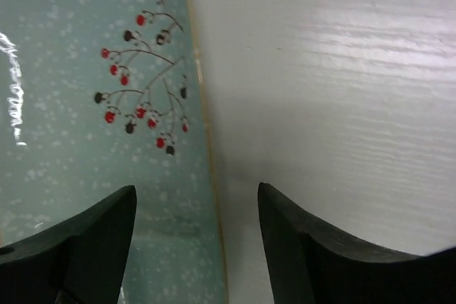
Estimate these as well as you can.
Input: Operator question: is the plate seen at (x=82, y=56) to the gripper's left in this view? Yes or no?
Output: yes
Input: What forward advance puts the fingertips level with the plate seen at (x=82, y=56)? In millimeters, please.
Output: 62mm
